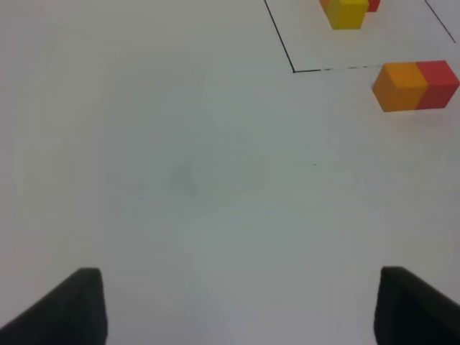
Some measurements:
Operator: If a reach ended at the red block @ (x=443, y=82) instead of the yellow block @ (x=346, y=14), which way must the arm go to fix it, left or right?
Robot: Left
Operator: If a robot mixed up left and right and fetched what it thought was the right one of the red block @ (x=443, y=82) and the yellow block @ (x=346, y=14) in this image, which would it bring, the yellow block @ (x=346, y=14) or the red block @ (x=443, y=82)?
Robot: The yellow block
